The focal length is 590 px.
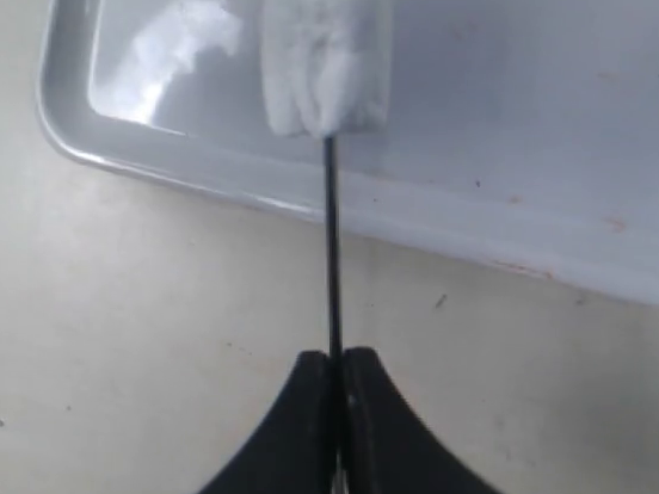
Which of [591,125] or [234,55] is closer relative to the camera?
[591,125]

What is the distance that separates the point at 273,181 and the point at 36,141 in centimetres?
11.2

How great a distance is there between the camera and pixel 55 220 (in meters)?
0.242

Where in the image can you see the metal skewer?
(332,251)

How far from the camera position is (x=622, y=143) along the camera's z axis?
0.539 ft

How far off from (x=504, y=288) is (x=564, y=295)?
0.017 m

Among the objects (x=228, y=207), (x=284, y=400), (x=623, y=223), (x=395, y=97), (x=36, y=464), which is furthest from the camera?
(x=36, y=464)

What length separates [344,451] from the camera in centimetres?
10.5

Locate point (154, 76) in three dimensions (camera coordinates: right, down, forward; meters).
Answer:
(-0.066, -0.065, 0.224)

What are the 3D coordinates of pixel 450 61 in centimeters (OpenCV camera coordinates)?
(3.7, -5.7, 18.1)

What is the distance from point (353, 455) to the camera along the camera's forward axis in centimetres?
8.5

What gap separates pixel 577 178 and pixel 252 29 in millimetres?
120

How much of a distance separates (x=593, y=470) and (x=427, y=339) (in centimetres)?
5.8

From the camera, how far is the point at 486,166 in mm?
178

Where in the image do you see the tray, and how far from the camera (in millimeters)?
[548, 107], 171 millimeters

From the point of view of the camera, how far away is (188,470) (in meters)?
0.220

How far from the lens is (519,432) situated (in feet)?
0.578

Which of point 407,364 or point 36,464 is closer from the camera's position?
point 407,364

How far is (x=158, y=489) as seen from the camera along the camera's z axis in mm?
225
